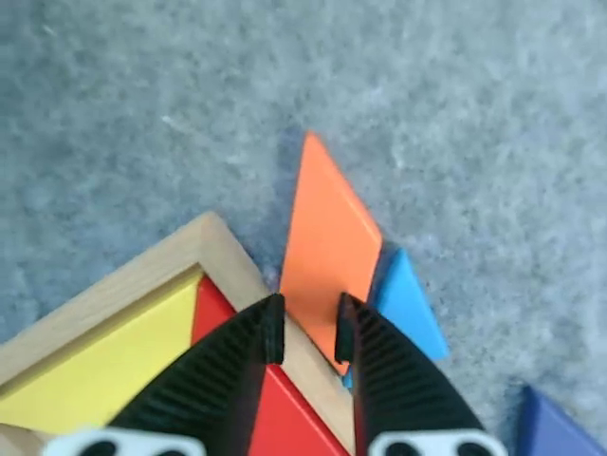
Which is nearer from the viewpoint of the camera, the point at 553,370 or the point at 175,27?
the point at 175,27

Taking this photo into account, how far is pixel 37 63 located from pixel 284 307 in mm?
92

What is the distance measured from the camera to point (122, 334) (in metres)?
0.13

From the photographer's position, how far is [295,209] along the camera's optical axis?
0.11 m

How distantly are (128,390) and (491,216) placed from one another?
0.12m

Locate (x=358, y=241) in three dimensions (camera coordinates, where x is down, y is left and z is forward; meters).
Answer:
(0.004, -0.012, 0.114)

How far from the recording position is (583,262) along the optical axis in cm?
12.2

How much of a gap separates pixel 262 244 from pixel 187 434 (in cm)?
5.9

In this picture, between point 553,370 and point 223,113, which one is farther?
point 553,370

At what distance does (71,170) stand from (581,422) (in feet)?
0.58

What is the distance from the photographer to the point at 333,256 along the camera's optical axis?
0.380ft

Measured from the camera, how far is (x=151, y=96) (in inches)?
4.47

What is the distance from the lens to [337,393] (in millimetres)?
133

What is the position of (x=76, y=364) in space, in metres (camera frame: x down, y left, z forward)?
(0.042, 0.074, 0.134)

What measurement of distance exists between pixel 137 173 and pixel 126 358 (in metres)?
0.06

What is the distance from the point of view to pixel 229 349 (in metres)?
0.10

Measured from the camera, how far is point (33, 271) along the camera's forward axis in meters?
0.14

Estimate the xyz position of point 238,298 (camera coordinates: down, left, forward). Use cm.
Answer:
(2.0, 2.2, 12.2)

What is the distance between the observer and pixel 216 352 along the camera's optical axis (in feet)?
0.31

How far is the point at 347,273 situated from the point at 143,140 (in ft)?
0.22
